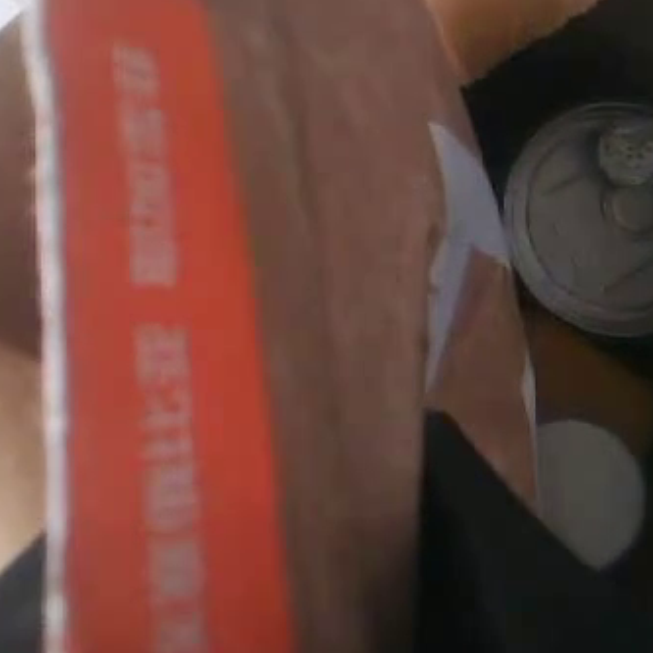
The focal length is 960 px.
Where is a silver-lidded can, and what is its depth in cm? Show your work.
Position in the image: (620, 202)
Edge pixels: (620, 102), (620, 336)
Size in the image = 336 - 102 = 234 px
Physical size ≈ 6.7 cm
Depth = focal length × physical size / size in the image = 960 × 6.7 / 234 = 27.5 cm
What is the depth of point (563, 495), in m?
0.239
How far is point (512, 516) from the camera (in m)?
0.089
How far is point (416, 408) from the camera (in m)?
0.101
